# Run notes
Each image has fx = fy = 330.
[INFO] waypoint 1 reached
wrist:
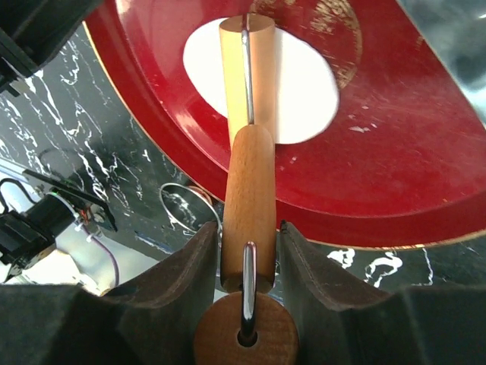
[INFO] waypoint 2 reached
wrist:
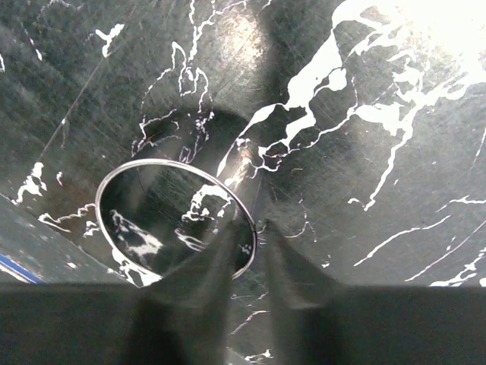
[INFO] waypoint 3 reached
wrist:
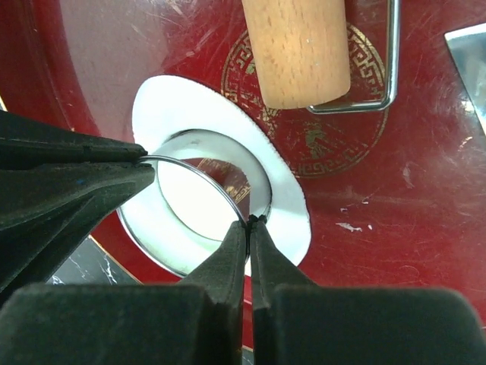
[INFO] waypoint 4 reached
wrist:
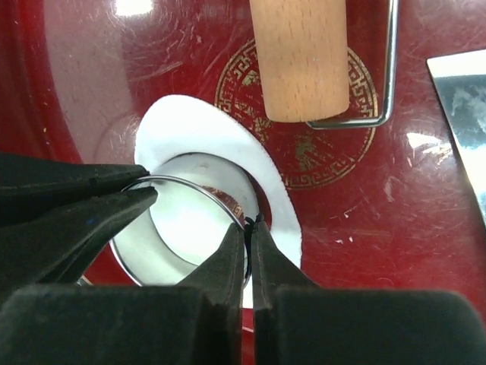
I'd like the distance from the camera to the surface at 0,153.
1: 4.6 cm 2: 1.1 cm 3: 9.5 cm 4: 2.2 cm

3

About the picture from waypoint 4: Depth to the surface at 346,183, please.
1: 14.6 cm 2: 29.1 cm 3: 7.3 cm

1

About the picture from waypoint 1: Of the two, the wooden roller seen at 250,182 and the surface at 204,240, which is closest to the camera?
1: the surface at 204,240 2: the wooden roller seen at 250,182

1

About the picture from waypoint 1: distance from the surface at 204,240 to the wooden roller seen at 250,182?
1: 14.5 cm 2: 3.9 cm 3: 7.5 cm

2

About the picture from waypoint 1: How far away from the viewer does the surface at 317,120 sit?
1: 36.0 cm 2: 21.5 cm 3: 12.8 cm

2

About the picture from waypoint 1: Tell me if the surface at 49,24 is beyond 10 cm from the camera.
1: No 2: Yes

2

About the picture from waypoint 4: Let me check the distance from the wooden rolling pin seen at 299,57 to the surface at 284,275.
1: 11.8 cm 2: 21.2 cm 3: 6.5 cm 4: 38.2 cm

3

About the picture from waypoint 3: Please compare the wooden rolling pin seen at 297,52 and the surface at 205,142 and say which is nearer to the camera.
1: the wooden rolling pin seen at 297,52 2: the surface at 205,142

1

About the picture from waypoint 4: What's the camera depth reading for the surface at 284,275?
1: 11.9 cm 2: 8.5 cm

2

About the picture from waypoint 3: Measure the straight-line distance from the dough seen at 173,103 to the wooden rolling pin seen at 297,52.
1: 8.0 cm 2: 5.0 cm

1

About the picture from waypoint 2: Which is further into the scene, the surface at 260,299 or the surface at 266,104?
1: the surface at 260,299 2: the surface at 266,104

1

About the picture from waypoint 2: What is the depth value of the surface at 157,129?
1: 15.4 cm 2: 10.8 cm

1

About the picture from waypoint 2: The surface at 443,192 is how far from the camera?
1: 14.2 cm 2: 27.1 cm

1

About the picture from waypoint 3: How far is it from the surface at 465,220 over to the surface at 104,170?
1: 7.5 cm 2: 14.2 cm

2

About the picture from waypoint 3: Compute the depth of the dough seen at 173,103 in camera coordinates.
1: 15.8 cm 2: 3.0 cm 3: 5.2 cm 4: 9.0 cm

1

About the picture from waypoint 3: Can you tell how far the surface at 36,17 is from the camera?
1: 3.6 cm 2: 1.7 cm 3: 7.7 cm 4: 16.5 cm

4

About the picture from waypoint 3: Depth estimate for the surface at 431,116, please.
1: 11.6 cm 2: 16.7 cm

1

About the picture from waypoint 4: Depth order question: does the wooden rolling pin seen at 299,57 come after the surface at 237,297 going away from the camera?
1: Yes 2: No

1

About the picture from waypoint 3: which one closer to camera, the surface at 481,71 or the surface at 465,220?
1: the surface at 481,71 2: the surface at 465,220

1

